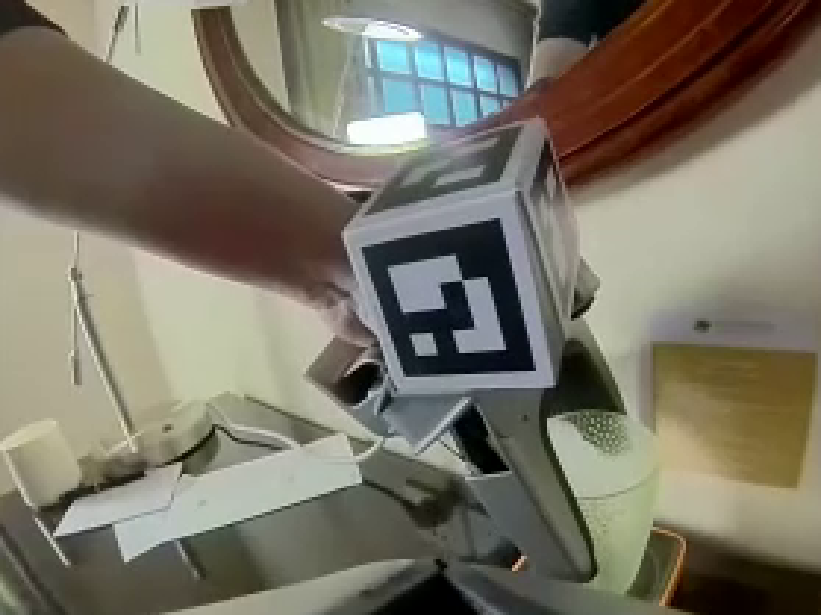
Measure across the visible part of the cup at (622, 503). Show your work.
True size ≈ 8.9 cm
Edge pixels: (593, 410), (641, 562)
Apparent size = √((641 − 593)² + (562 − 410)²) = 159 px
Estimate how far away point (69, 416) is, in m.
0.963
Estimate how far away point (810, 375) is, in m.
0.215
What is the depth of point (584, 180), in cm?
25.3
